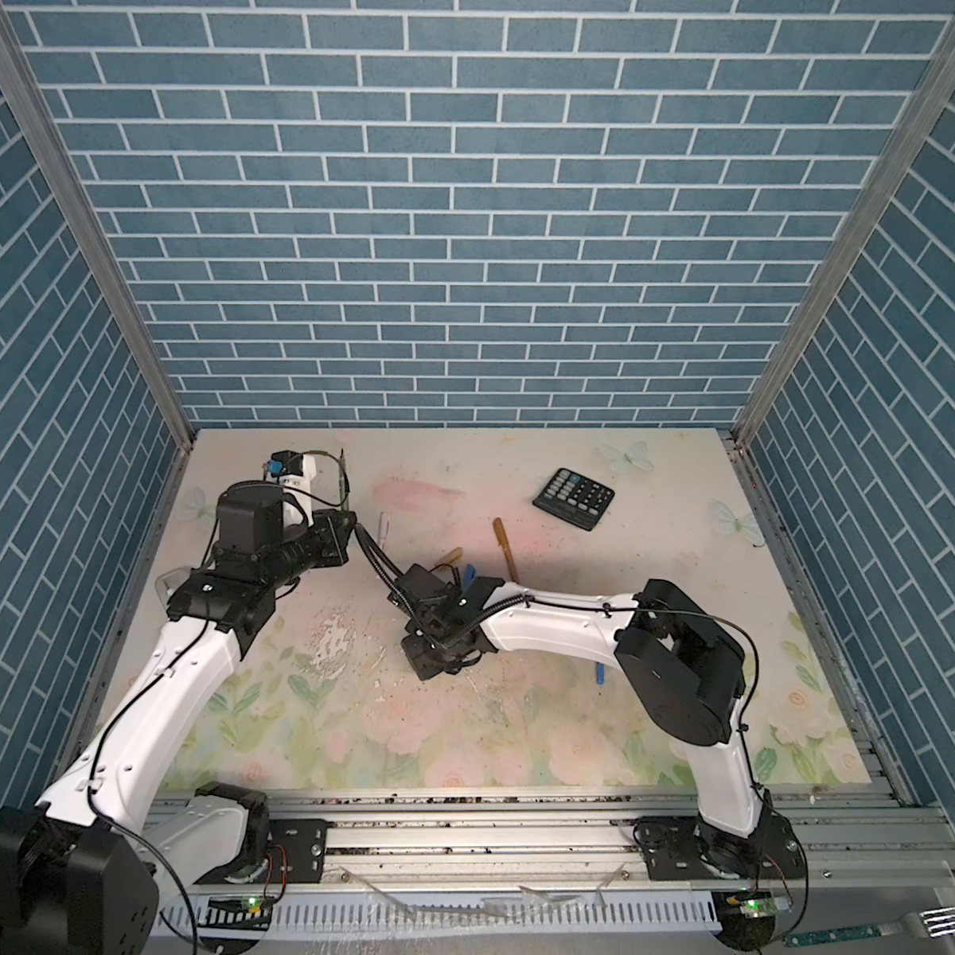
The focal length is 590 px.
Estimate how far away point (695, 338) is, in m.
1.098
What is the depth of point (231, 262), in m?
0.974
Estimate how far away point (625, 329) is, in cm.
107.6
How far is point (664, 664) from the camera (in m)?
0.507
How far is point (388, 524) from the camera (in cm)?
108.2
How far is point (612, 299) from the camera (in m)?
1.032
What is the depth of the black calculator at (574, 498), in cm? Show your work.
Physical size ≈ 12.1 cm
Edge pixels: (545, 483), (603, 512)
Size in pixels = √((603 - 545)² + (512 - 483)²) = 65 px
Depth = focal length · physical size / size in pixels = 590 · 12.1 / 65 = 109.8 cm
